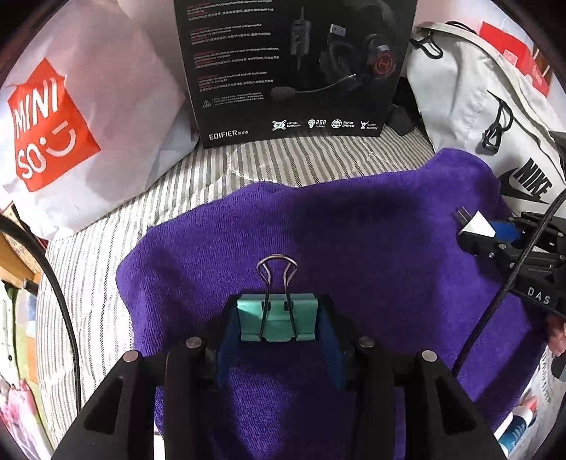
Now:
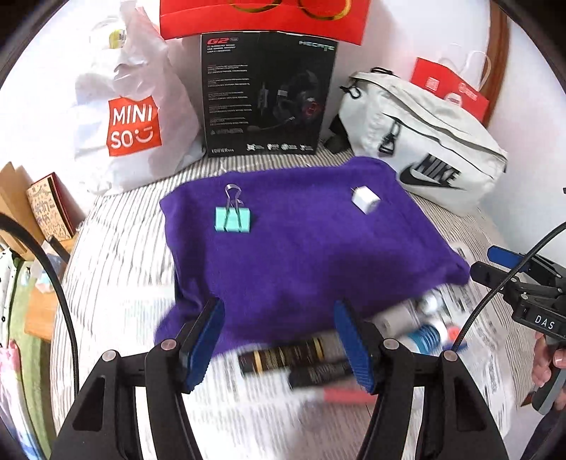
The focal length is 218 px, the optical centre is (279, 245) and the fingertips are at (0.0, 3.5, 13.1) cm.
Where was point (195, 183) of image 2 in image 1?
[180, 224]
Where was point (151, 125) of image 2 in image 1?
[64, 117]
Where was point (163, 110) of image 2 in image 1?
[79, 77]
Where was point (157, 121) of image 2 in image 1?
[72, 106]
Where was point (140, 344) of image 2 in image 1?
out of view
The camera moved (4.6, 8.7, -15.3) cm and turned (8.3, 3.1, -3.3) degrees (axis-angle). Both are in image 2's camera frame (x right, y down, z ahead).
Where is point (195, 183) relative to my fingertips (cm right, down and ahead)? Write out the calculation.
Match in image 1: (180, 224)
Lens distortion: too large to triangulate
Depth by eye ~ 26.4 cm
Right of the camera ~ -11.1 cm
Down from the camera ~ -8.3 cm
From the fingertips = (right, down, depth) - fingertips = (-11.1, -8.3, 26.4) - (0.0, 3.5, 13.1) = (-11.1, -11.8, 13.3) cm
Between the fingers? no
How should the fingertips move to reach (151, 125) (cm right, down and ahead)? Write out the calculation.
Match in image 1: (64, 117)
Lens distortion: too large to triangulate
Depth by eye ~ 21.6 cm
Right of the camera ~ -16.7 cm
Down from the camera ~ -15.8 cm
From the fingertips = (right, down, depth) - fingertips = (-16.7, -15.8, 21.6) - (0.0, 3.5, 13.1) = (-16.7, -19.3, 8.5) cm
Between the fingers? no
